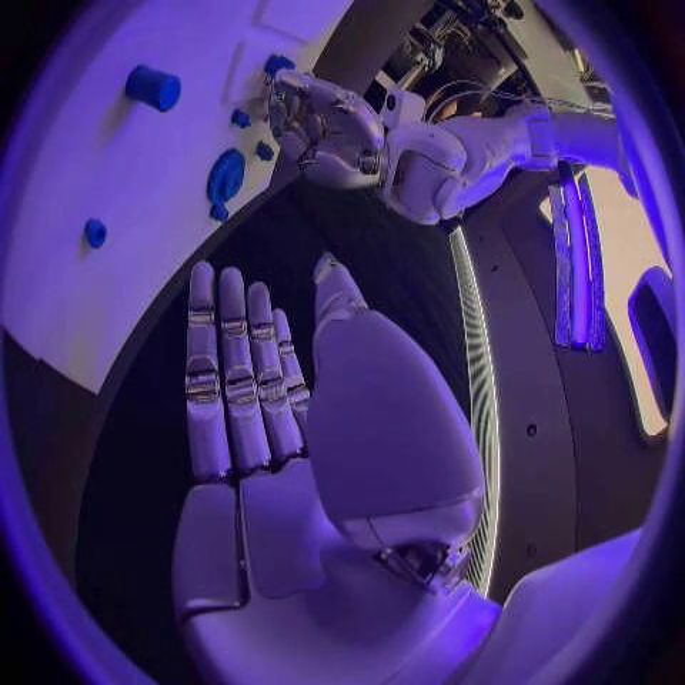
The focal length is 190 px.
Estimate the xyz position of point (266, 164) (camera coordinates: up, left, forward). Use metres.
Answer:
(0.248, 0.124, 0.268)

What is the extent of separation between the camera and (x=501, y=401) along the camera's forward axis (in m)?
1.004

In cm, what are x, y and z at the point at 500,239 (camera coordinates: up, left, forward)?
(84.9, -167.9, 144.5)

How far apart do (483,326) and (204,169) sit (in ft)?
5.954

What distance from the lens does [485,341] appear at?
1.271m

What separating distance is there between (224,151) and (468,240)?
2526mm

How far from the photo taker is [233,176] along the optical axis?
182 mm

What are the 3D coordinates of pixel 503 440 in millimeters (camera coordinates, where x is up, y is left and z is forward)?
(-506, -1063, 893)

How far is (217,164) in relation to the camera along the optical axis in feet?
0.517

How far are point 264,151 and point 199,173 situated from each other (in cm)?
11.7

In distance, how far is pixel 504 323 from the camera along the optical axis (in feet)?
3.851

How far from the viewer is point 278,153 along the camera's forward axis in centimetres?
28.0

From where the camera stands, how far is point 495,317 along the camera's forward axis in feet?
4.132

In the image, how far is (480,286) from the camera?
59.49 inches

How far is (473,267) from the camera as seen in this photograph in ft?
5.458
